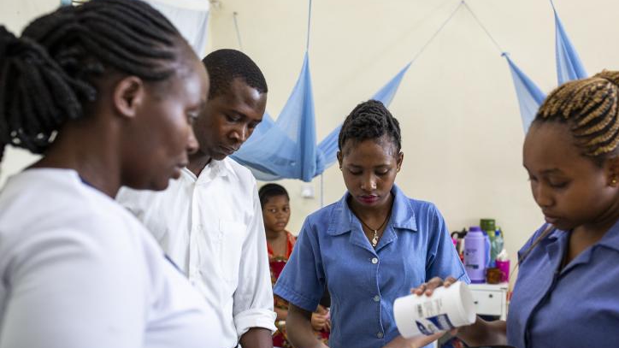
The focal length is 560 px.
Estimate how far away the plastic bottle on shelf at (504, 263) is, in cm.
370.1
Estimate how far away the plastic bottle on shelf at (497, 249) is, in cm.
390.0
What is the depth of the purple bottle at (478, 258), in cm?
364.5
